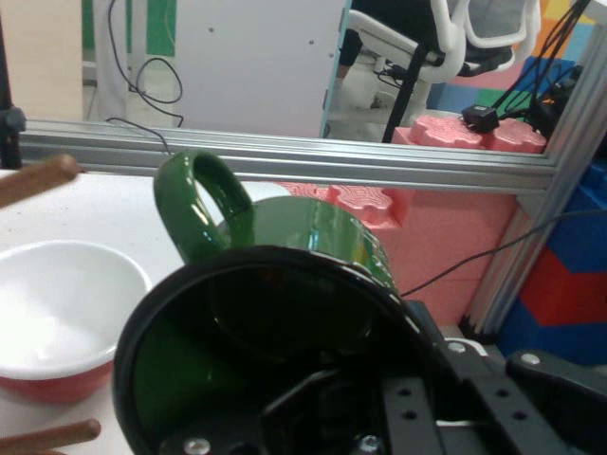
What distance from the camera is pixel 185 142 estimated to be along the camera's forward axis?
93.0 centimetres

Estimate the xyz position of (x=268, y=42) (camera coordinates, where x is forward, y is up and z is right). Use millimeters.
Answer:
(1088, 350, -67)

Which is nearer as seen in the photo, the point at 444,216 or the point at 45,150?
the point at 45,150

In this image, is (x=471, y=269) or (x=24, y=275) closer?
(x=24, y=275)

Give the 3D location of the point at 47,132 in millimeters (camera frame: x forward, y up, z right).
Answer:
(890, 146, -394)

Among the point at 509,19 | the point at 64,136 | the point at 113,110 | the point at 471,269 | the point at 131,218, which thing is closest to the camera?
the point at 131,218

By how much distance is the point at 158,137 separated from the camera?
930mm

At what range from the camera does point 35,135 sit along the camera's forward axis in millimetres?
875

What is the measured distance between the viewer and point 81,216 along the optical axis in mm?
656

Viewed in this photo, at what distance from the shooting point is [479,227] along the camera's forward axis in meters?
1.237

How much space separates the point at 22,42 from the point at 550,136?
0.986 meters

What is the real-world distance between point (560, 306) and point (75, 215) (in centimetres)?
102.6

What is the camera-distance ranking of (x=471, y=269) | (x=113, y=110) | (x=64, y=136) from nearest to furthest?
(x=64, y=136)
(x=113, y=110)
(x=471, y=269)

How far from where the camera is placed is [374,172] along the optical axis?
1.018m

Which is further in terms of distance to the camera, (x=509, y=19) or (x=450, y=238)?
(x=509, y=19)

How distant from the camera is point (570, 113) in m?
1.078

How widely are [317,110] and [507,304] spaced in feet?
2.110

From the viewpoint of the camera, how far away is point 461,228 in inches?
48.32

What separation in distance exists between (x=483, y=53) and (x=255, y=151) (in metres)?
1.249

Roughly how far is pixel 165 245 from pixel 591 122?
82.4 cm

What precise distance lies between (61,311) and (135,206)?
0.682ft

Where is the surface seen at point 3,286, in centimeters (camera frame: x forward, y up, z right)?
(48.2, -5.0, -25.0)

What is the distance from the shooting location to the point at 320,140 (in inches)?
40.00
